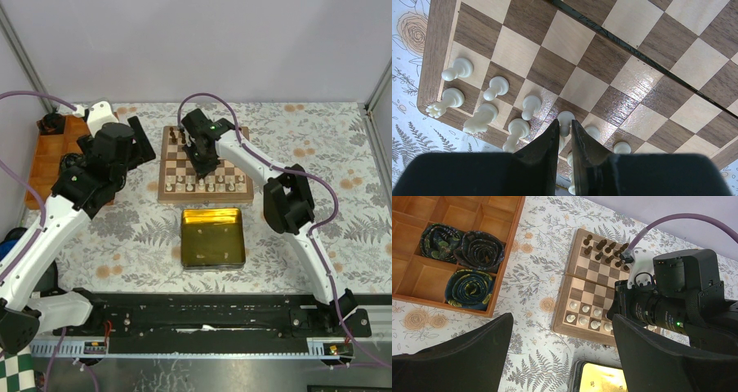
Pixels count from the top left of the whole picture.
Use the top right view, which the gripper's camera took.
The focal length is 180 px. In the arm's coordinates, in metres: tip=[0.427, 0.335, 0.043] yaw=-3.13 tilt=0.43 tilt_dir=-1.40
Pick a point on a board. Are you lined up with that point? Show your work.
Board: at (432, 60)
Spot straight below the gripper: (566, 119)
Offset right in the image ≈ -0.109 m
Offset up in the image ≈ 0.049 m
Image right, in the arm's axes = (cos(yaw), sin(yaw)) = (cos(-3.13), sin(-3.13)) = (-1.000, -0.012)
Image up, in the arm's axes = (-sin(yaw), cos(yaw)) = (0.012, -1.000)
Move = offset right × image right + offset up × image up = -0.109 × (-1.000, -0.012) + 0.049 × (0.012, -1.000) = (0.110, -0.048) m
Goal = tip + move = (0.427, 0.335) + (0.110, -0.048) = (0.537, 0.287) m
Distance to move = √(0.110² + (-0.048)²) = 0.120 m
Lined up (within 0.02 m)? 0.120 ≥ 0.02, so no
